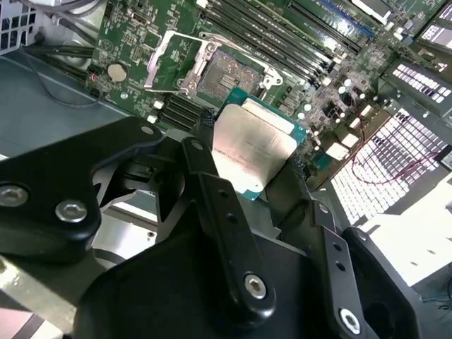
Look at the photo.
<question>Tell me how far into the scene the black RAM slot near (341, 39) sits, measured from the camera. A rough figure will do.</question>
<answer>Roughly 28 cm.</answer>
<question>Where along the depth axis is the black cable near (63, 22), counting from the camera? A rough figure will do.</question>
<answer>Roughly 30 cm.</answer>
